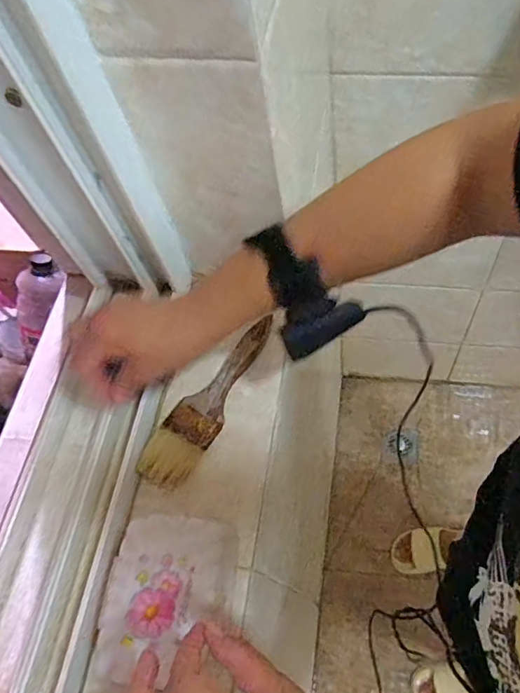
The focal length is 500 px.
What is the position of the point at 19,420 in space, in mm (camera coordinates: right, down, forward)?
(-214, 70, 483)

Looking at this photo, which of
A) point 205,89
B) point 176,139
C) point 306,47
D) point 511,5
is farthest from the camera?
point 306,47

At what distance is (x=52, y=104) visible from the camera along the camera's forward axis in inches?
13.37

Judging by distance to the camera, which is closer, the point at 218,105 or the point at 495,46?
the point at 218,105

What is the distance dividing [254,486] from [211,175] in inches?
10.05

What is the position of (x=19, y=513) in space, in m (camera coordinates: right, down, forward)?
(-0.190, 0.137, 0.425)

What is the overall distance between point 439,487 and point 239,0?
1.147 metres

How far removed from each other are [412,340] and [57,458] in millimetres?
864

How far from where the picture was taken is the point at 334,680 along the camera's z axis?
106.7 cm

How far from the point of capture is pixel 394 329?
110.3 cm

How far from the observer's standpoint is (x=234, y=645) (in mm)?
273

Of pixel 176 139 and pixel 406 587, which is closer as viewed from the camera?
pixel 176 139

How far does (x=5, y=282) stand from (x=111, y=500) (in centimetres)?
86.8

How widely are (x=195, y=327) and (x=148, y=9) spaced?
0.196 meters

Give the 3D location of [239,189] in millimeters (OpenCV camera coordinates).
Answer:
(-13, -127, 418)

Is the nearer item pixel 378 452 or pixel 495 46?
pixel 495 46

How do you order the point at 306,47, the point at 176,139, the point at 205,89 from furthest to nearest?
the point at 306,47 > the point at 176,139 > the point at 205,89

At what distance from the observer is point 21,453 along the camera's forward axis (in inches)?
18.09

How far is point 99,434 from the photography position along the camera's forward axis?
0.434 m

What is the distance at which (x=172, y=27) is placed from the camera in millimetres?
319

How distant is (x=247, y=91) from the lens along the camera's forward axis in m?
0.342

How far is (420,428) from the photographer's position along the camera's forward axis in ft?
4.083

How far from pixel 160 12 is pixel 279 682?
388mm
